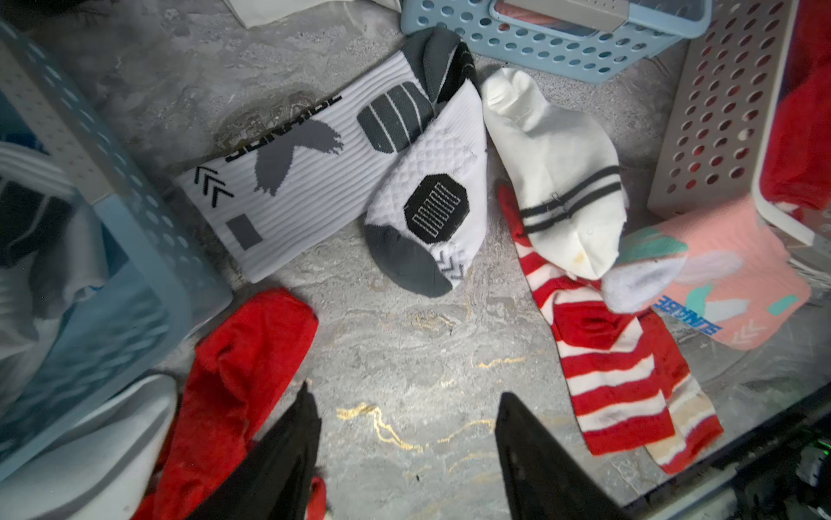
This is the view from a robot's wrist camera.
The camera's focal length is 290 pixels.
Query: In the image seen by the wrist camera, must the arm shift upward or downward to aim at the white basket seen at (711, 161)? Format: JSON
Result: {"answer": "up"}
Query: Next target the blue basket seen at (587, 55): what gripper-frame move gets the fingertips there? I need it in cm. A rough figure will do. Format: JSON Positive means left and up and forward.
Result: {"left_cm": -14, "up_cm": 11, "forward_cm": 21}
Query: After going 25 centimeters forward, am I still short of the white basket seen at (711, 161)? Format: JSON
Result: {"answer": false}
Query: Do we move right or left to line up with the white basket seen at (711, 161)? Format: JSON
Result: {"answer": "right"}
